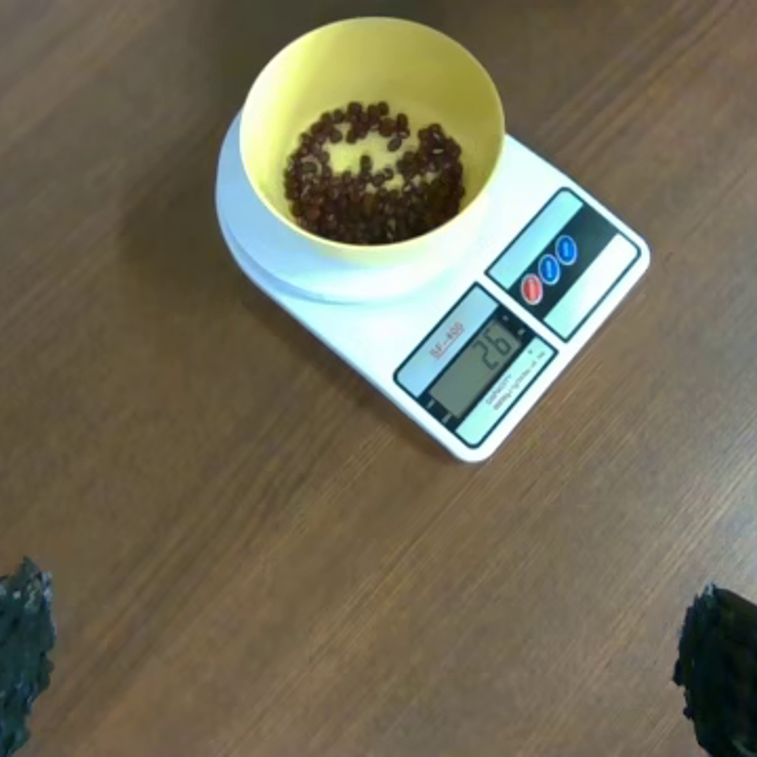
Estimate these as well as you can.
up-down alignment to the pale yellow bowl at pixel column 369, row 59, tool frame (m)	up: 0.07
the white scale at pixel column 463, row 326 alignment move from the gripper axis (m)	right: 0.04, down: 0.06
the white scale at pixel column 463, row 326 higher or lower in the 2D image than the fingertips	higher
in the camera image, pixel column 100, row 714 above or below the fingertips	below
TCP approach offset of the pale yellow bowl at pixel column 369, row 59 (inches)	12
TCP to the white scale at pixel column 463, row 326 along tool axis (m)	0.25
